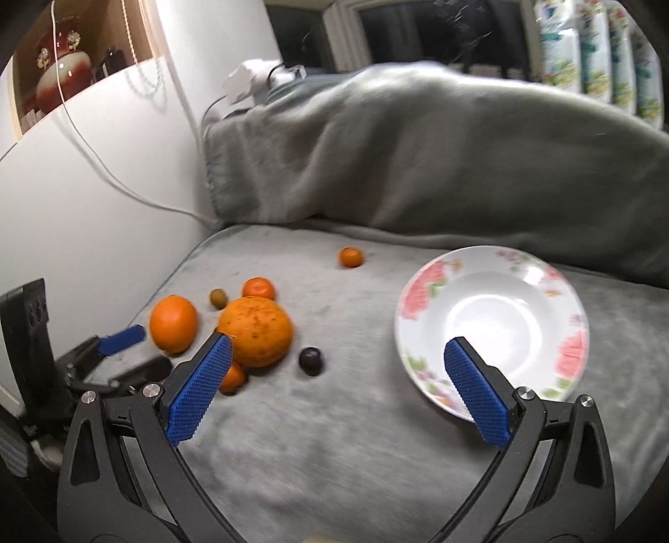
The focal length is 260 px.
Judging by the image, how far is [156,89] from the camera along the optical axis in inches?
11.51

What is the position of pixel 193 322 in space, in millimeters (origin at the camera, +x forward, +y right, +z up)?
(278, -177, -72)

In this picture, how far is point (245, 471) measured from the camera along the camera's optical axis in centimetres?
15.2

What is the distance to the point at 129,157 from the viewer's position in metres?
0.297

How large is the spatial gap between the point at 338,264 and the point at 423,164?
0.515 feet

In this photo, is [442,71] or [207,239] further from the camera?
[207,239]

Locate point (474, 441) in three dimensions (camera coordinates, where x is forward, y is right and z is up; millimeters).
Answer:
(136, 102, -131)

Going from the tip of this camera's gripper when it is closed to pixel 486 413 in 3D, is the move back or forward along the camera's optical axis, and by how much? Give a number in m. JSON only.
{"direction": "back", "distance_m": 0.061}

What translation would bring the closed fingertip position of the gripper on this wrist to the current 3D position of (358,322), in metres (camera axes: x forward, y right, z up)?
(0.121, 0.021, -0.022)

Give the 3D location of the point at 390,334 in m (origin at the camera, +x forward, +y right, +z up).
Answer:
(0.232, 0.051, -0.066)

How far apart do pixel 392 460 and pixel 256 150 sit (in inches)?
15.97

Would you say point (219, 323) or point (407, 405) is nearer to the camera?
point (407, 405)

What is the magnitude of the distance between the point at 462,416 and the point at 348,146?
10.91 inches

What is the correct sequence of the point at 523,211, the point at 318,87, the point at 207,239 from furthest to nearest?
the point at 207,239, the point at 318,87, the point at 523,211

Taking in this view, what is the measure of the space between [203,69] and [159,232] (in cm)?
33.4

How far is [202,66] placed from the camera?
1.130ft

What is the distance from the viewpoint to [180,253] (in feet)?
1.404

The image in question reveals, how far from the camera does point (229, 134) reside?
356mm

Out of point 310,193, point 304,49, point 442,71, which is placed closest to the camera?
point 442,71

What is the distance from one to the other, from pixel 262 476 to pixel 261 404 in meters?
0.071

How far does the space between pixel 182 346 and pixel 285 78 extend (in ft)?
1.226

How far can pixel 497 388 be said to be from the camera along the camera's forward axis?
6.9 centimetres

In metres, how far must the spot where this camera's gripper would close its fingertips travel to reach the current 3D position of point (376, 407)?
0.100

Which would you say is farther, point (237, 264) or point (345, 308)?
point (237, 264)

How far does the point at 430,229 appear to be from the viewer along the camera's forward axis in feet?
0.999

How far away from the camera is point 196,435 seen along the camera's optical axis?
0.182 meters

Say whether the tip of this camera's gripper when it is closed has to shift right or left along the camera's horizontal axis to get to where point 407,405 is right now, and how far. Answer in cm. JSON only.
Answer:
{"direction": "right", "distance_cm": 5.5}
